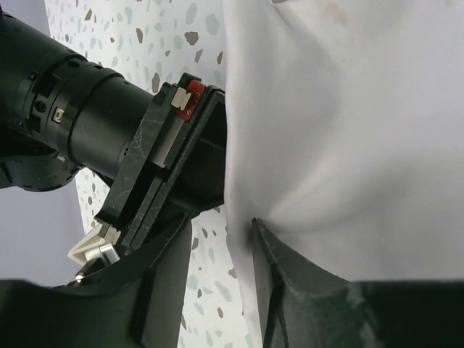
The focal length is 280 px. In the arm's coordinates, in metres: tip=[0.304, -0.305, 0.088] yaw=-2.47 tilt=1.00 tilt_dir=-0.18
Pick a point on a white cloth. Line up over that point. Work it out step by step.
White cloth: at (345, 88)
Spot straight below the gripper: (227, 220)
Error right in the image ~ 0.035 m
Error up in the image ~ 0.071 m
Image right, in the arm's axes = (cos(yaw), sin(yaw)) = (cos(-2.47), sin(-2.47)) = (-0.783, -0.622)
Image up, in the arm's axes = (-sin(yaw), cos(yaw)) = (0.622, -0.783)
Move = error right * image right + error up * image up = 0.035 * (-0.783, -0.622) + 0.071 * (0.622, -0.783) = (0.017, -0.077) m
Goal = tip + move = (0.304, -0.305) + (0.017, -0.077) = (0.321, -0.382) m
Length of the move = sqrt(0.017**2 + (-0.077)**2) = 0.079 m
Already lined up (within 0.02 m)? 0.079 >= 0.02, so no
